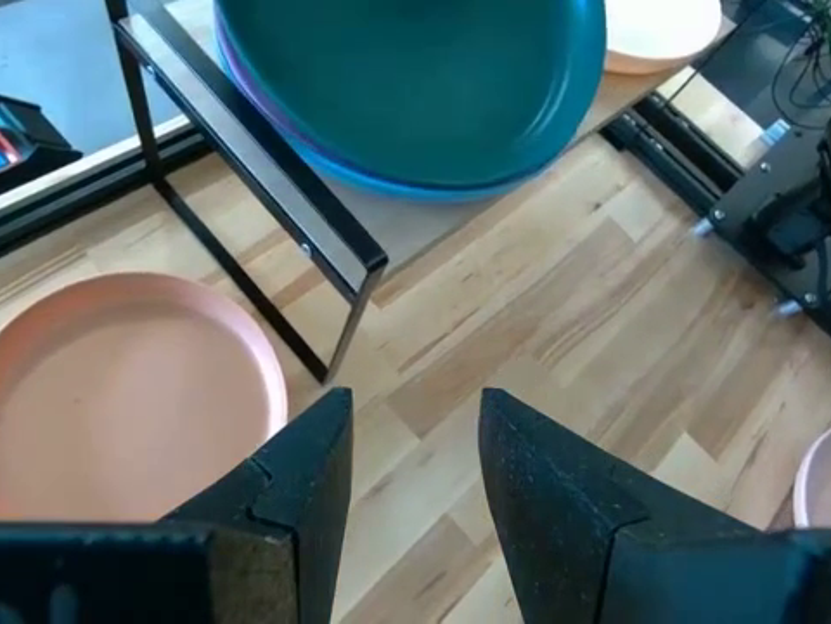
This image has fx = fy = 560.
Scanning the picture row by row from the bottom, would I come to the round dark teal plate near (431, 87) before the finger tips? Nope.
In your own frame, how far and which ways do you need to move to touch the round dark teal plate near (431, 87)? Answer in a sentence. 19 mm to the right, 67 mm up and 202 mm forward to get there.
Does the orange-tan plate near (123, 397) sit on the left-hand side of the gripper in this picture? yep
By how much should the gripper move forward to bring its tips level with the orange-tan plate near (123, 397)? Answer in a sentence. The orange-tan plate near (123, 397) is 219 mm ahead.
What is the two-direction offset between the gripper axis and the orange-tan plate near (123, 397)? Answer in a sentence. Aligning the claw with the orange-tan plate near (123, 397) in the gripper frame takes 169 mm to the left and 114 mm down.
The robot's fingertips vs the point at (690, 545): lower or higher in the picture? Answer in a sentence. The robot's fingertips are higher in the picture.
